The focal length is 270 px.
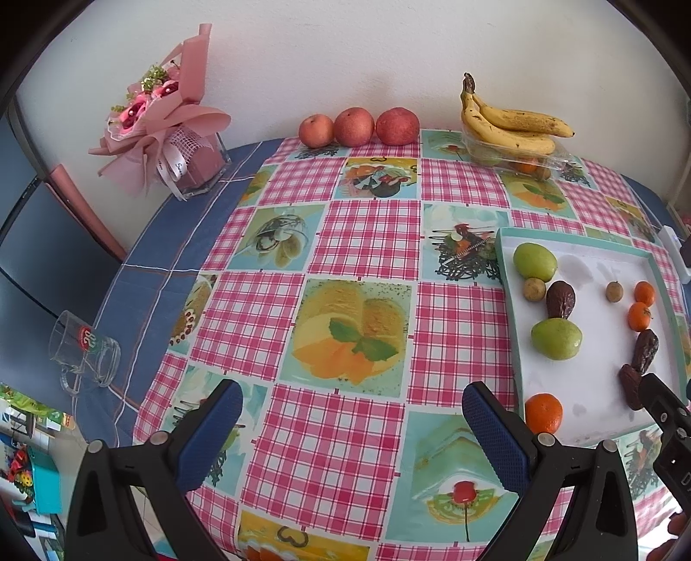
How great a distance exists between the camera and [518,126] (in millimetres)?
288

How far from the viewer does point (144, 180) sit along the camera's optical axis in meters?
0.35

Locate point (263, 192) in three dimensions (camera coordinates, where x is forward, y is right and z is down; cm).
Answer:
(39.7, -14.4, -18.6)

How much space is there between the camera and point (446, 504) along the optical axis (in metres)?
0.16

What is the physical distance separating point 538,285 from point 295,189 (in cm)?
35.8

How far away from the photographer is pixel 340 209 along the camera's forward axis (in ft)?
1.12

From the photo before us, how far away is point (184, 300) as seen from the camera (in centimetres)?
31.7

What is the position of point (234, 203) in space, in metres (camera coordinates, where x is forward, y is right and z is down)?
(0.405, -0.200, -0.175)

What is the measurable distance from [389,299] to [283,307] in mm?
113

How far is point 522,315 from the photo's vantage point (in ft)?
0.74

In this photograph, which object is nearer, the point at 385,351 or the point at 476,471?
the point at 476,471

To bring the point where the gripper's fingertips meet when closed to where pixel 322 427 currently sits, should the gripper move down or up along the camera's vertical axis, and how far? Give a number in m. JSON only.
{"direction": "down", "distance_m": 0.073}

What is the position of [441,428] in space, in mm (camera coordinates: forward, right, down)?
(196, 77, 104)

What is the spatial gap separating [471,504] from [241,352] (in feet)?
0.87

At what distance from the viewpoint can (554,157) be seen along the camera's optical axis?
26.2 centimetres

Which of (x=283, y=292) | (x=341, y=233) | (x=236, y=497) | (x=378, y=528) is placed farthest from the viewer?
(x=341, y=233)

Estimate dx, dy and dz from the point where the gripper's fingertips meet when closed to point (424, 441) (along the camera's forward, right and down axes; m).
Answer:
(0.062, 0.062, 0.079)

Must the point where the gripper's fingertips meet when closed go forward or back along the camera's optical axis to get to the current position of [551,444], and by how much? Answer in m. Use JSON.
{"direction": "back", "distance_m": 0.075}

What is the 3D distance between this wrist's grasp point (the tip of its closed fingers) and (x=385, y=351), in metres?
0.11

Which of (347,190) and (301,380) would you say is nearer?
(301,380)

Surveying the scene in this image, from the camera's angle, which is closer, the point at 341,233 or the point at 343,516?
the point at 343,516

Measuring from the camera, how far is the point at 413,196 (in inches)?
12.94

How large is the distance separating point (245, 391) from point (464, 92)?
0.51m

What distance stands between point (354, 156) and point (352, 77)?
18.6 cm

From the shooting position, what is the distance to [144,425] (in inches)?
8.72

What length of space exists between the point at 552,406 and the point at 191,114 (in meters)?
0.59

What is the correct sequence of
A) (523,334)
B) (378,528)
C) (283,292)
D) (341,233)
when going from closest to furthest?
1. (378,528)
2. (523,334)
3. (283,292)
4. (341,233)
